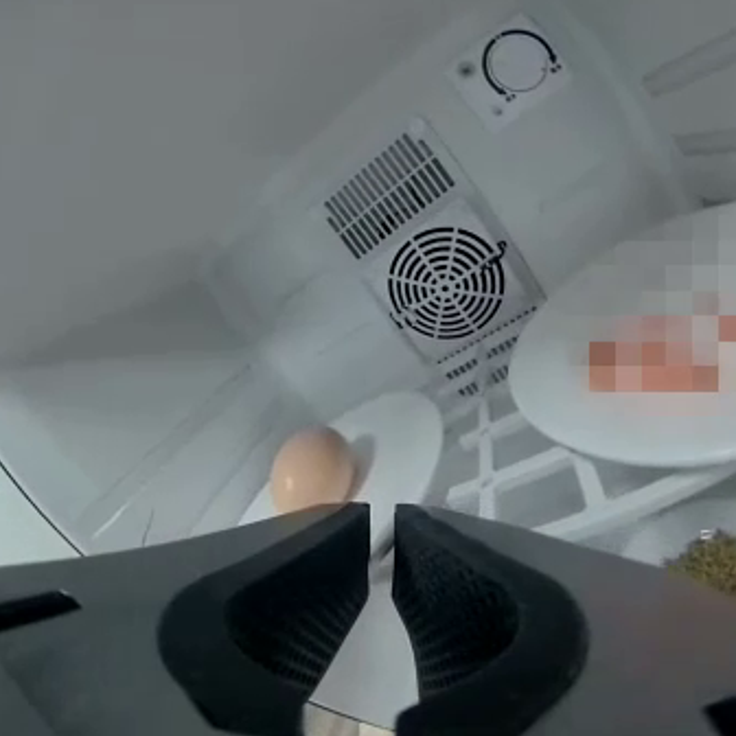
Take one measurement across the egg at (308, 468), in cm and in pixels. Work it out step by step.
Physical size ~ 4.5 cm
Edges: (270, 475), (358, 460)
Apparent size = sqrt((358 - 270)**2 + (475 - 460)**2) = 89 px
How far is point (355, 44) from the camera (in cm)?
12.9
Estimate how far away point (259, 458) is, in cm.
24.0
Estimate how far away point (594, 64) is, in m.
0.141
